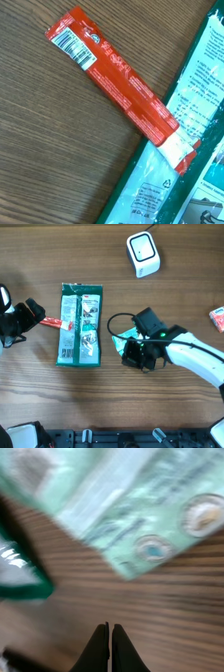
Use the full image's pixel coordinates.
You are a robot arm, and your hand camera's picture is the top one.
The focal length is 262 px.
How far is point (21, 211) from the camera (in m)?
0.196
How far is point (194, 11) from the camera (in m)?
0.232
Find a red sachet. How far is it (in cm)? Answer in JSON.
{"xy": [121, 86], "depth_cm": 20.1}
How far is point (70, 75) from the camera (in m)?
0.198
